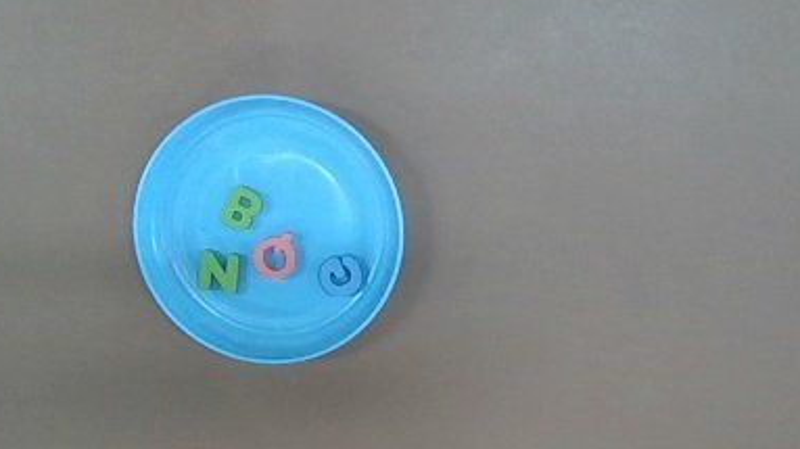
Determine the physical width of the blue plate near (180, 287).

19.7 cm

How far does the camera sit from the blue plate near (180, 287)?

61.0 cm

